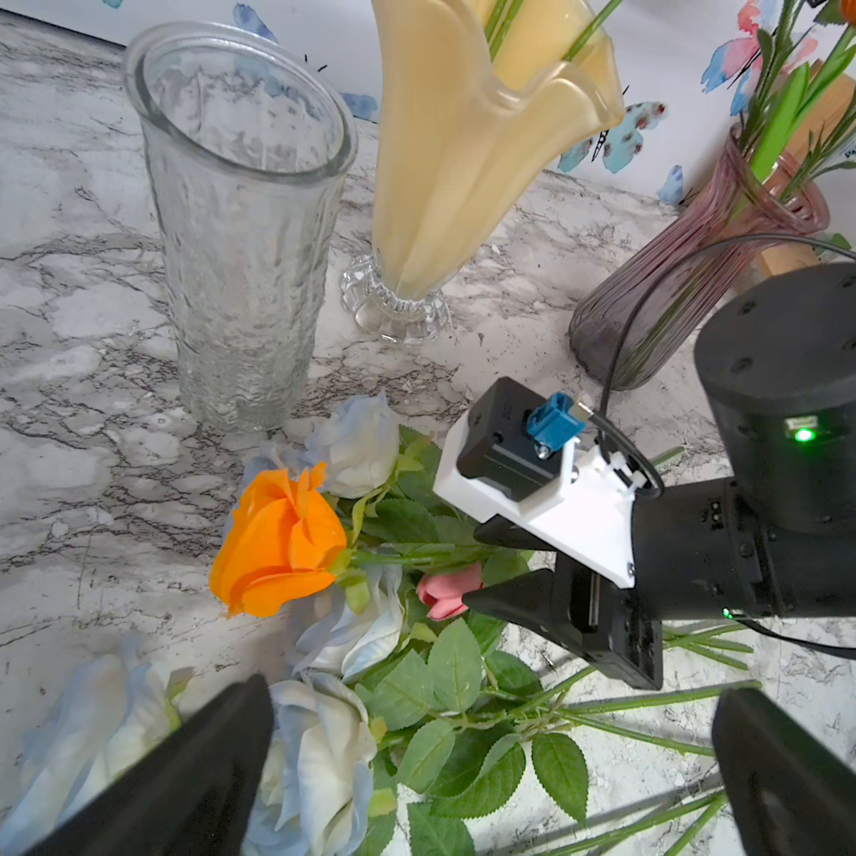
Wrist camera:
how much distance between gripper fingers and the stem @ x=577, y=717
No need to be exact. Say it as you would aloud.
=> twenty-seven centimetres
